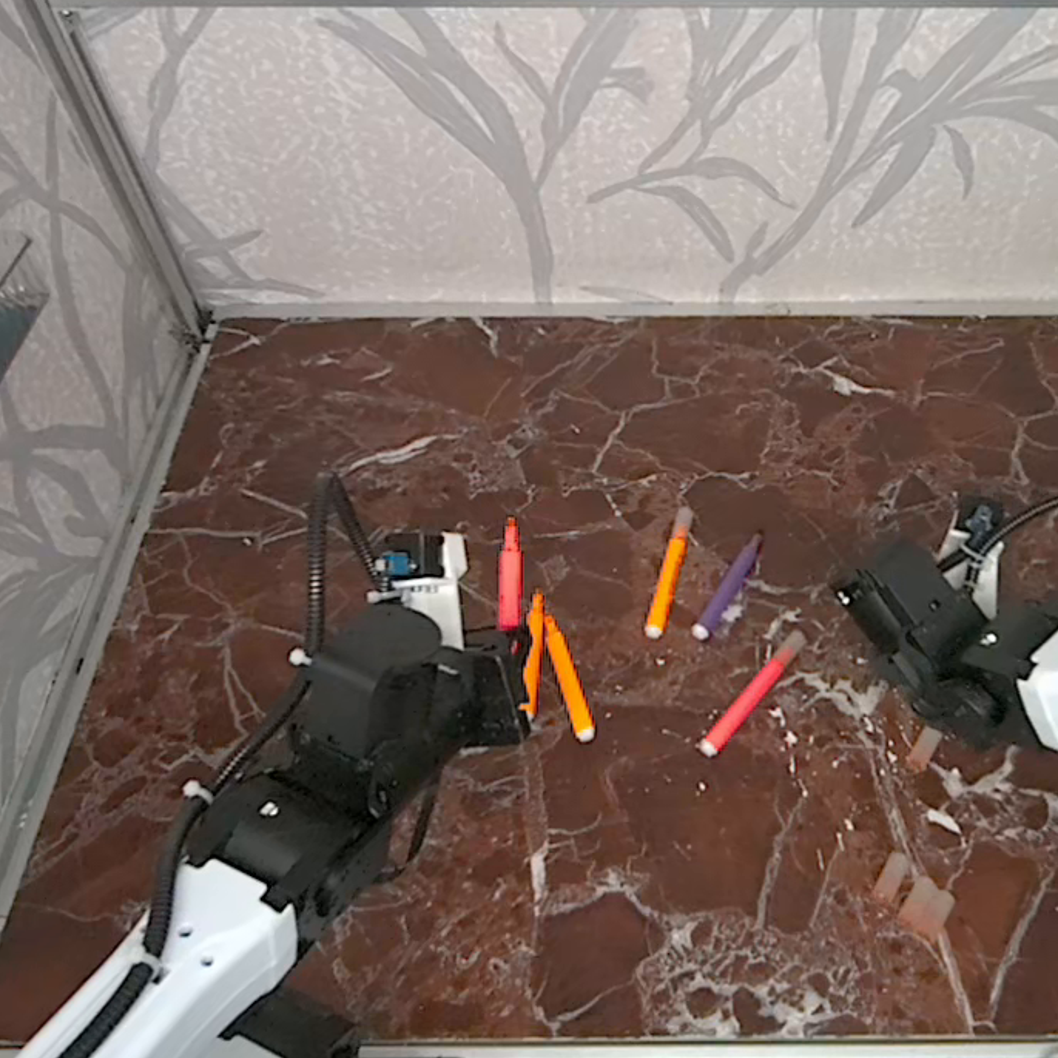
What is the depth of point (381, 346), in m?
1.220
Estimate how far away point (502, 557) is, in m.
0.834
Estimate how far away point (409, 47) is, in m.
1.033
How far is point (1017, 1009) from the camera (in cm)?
80.2
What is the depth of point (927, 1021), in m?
0.795
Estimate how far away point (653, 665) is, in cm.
97.6
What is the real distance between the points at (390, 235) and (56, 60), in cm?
34.0
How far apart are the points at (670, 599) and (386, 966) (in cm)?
36.2
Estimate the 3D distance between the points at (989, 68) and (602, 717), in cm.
68.8
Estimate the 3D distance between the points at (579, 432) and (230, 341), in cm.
40.5
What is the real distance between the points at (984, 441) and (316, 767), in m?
0.736
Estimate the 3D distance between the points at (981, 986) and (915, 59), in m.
0.777
